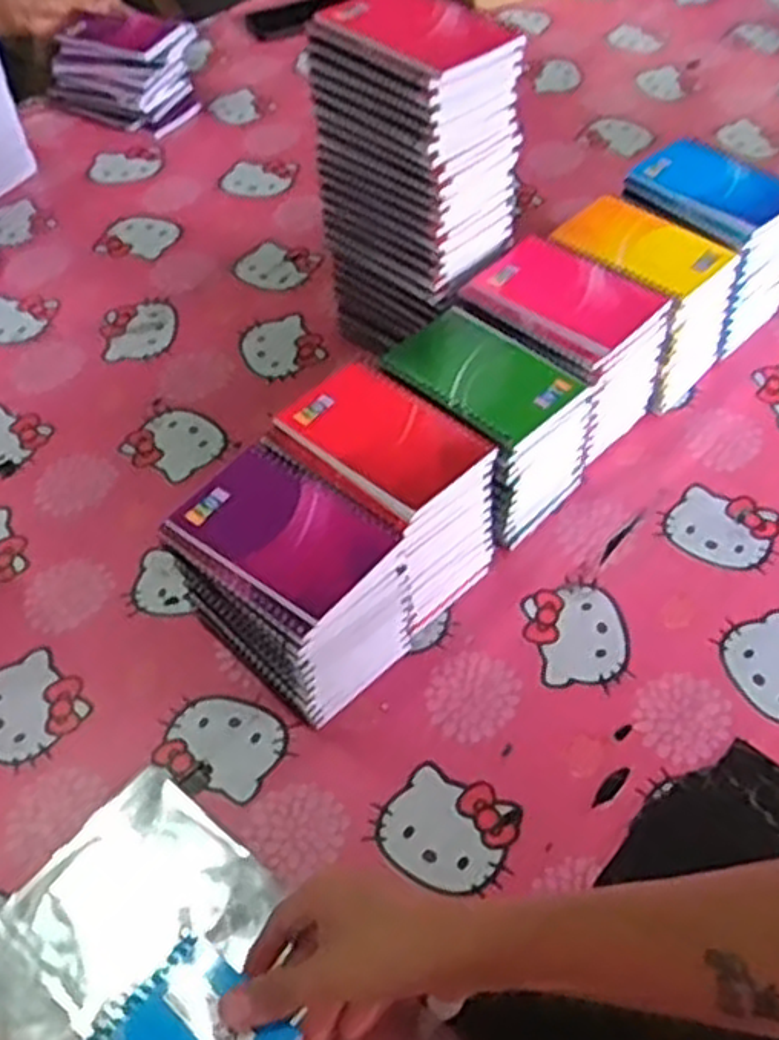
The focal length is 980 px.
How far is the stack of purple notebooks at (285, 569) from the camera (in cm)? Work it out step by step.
Edge pixels: (210, 479), (395, 664)
Real span ≈ 17.3 cm
Apparent span = √((395 - 210)² + (664 - 479)²) = 262 px
Distance = focal length × real span / apparent span = 980 × 17.3 / 262 = 64.7 cm
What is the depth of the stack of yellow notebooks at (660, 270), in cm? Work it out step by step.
Edge pixels: (600, 196), (706, 373)
Real span ≈ 17.6 cm
Apparent span = √((706 - 600)² + (373 - 196)²) = 206 px
Distance = focal length × real span / apparent span = 980 × 17.6 / 206 = 83.7 cm
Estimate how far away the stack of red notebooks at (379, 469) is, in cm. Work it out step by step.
Edge pixels: (325, 378), (477, 582)
Real span ≈ 18.2 cm
Apparent span = √((477 - 325)² + (582 - 378)²) = 254 px
Distance = focal length × real span / apparent span = 980 × 18.2 / 254 = 70.2 cm
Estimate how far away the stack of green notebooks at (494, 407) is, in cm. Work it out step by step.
Edge pixels: (439, 315), (563, 502)
Real span ≈ 16.8 cm
Apparent span = √((563 - 439)² + (502 - 315)²) = 224 px
Distance = focal length × real span / apparent span = 980 × 16.8 / 224 = 73.5 cm
